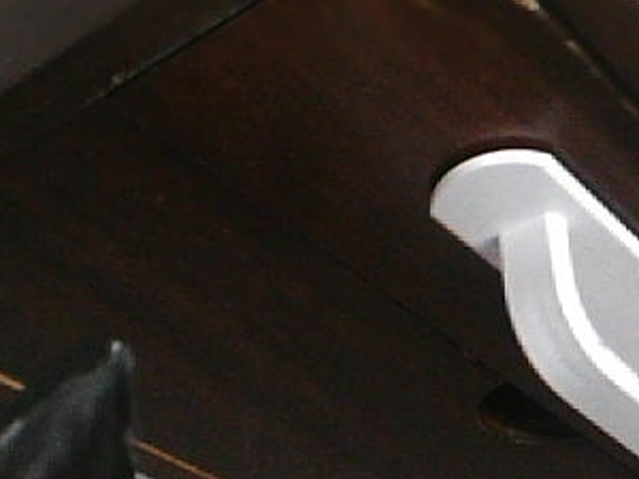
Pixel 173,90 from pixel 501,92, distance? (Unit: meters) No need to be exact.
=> About 0.06 meters.
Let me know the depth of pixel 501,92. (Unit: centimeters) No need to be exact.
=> About 20 centimeters.
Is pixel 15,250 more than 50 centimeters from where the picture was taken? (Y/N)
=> N.
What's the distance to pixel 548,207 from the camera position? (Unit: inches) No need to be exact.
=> About 8 inches.
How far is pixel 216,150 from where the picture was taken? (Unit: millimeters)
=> About 212 millimeters.
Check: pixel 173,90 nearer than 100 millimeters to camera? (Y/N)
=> N.
